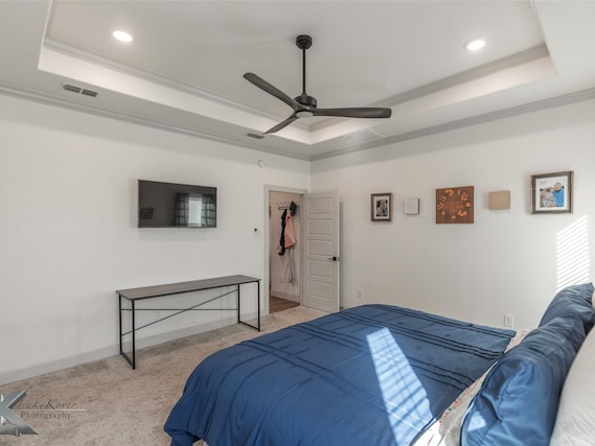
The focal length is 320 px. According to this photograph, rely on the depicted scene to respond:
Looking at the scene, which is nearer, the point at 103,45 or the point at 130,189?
the point at 103,45

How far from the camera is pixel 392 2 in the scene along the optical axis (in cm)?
213

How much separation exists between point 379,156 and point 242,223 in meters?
2.25

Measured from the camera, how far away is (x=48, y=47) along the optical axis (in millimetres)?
2705

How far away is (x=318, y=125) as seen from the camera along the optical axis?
4.65 metres

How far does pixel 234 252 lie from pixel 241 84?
2.28 metres

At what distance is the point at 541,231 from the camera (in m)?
3.16

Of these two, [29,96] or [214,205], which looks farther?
[214,205]

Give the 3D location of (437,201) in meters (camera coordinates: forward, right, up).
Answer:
(3.95, 1.79, 0.28)

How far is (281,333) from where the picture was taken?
2.23 m

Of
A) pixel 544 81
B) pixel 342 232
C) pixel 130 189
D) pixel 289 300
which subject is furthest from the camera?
pixel 289 300

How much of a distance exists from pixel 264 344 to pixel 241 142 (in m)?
3.30

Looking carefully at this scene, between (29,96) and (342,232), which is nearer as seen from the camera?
(29,96)

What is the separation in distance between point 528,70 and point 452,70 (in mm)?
633

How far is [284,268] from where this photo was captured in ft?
20.5

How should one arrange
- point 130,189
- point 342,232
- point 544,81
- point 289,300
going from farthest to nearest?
point 289,300, point 342,232, point 130,189, point 544,81

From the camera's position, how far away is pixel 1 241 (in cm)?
296

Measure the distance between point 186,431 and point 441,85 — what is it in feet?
12.2

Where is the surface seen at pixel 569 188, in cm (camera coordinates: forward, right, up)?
(297, 265, 34)

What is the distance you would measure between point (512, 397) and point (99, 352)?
12.6ft

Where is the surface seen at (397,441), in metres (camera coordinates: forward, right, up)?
(1.12, 0.36, -0.78)

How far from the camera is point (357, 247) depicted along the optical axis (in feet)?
16.1

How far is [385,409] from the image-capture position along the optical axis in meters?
1.30
